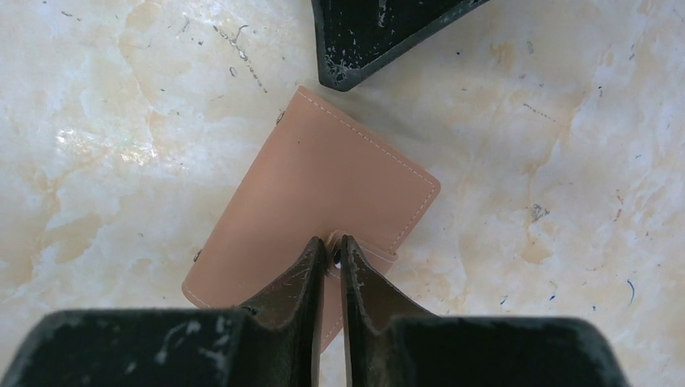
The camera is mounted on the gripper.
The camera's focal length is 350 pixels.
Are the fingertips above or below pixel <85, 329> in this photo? above
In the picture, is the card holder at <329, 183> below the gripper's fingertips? no
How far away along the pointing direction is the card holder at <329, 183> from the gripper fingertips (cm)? 1.6
